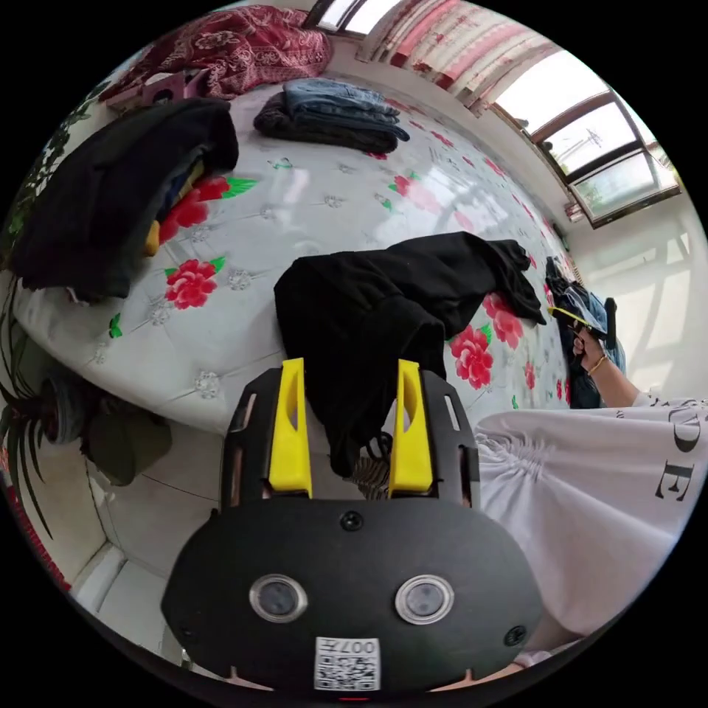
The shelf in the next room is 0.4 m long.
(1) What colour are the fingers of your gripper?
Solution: Yellow
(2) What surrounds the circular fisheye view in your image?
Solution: A black border
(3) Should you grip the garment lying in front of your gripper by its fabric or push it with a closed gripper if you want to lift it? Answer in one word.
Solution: Grip
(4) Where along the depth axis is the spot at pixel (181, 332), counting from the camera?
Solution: 25.9 centimetres
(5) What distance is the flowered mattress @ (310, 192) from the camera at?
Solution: 39.0 centimetres
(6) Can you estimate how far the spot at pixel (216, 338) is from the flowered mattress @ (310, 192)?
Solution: 39.9 centimetres
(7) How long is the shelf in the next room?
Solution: 0.4 m
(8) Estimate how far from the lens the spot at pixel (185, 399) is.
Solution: 25.2 centimetres
